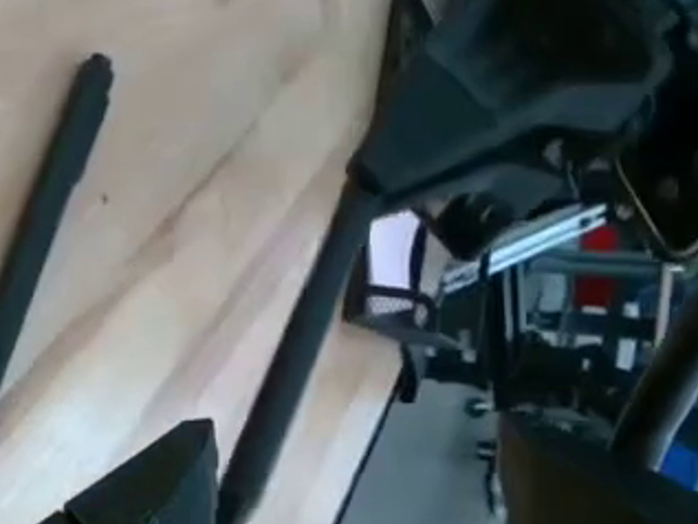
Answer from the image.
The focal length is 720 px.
The surface at column 672, row 216 is at a depth of 24 cm.
Measured from the camera, the farther of the surface at column 326, row 445 and the surface at column 518, row 131 is the surface at column 326, row 445.
The camera sees the surface at column 291, row 115 at a depth of 32 cm.
The depth gap between the surface at column 194, row 459 and the farther surface at column 150, row 100 is 15 cm.
